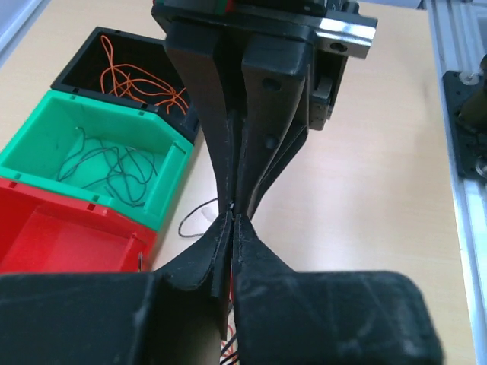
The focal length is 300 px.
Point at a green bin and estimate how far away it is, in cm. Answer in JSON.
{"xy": [117, 157], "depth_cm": 40.2}
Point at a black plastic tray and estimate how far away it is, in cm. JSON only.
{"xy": [144, 52], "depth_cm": 41.8}
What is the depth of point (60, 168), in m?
0.393
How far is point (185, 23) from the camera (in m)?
0.104
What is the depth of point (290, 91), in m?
0.105
